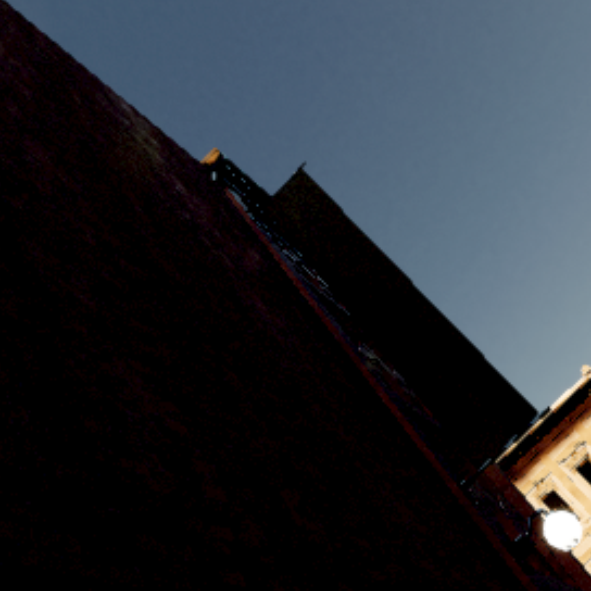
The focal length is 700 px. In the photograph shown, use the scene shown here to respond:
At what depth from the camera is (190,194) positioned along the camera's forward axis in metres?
7.95

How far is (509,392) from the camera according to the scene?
6448mm

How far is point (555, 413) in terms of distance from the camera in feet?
79.9

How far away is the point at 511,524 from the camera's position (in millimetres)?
7670

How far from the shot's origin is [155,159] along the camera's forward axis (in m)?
7.99

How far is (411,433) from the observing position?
6.77 meters

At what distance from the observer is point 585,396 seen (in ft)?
79.9

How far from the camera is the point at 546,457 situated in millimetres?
24355
